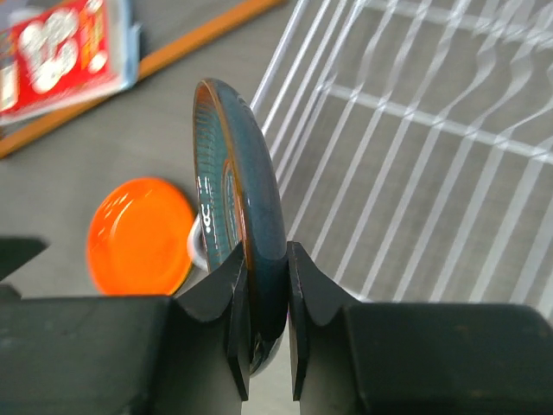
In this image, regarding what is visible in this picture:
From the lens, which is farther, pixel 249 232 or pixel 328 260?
pixel 328 260

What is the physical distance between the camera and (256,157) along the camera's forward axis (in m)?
0.108

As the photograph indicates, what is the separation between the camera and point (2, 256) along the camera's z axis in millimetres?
284

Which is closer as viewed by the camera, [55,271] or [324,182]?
[324,182]

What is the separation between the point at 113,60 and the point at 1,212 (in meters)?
0.290

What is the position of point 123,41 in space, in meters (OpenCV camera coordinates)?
(-0.203, -0.219, 0.443)

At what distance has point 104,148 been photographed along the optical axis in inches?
18.33

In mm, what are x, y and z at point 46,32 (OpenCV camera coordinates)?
(-326, -246, 472)

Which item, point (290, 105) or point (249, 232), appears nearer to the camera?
point (249, 232)

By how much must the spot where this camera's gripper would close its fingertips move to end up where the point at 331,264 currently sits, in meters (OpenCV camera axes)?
(0.060, 0.044, 0.212)

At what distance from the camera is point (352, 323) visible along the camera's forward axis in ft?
0.109

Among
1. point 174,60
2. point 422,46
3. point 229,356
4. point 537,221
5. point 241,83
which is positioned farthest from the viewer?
point 174,60

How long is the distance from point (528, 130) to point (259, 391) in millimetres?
383

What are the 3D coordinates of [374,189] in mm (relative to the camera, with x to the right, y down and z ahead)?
(103, -18, 360)

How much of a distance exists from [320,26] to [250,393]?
1.411 feet

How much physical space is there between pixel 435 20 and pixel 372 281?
11.52 inches

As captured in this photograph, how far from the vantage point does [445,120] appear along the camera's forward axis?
351mm

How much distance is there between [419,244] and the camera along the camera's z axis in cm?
34.0

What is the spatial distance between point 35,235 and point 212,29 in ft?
1.233

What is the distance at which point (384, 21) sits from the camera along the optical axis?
15.12 inches

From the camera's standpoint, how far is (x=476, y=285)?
0.321 metres

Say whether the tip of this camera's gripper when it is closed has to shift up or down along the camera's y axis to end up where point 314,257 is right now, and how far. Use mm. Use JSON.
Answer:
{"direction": "down", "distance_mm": 36}

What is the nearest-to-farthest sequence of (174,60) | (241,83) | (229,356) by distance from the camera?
(229,356), (241,83), (174,60)

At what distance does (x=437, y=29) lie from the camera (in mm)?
366

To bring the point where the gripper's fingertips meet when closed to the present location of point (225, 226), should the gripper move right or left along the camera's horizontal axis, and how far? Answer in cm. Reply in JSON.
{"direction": "left", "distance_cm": 3.2}

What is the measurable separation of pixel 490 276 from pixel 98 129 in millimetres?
512

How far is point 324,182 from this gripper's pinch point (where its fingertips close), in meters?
0.238
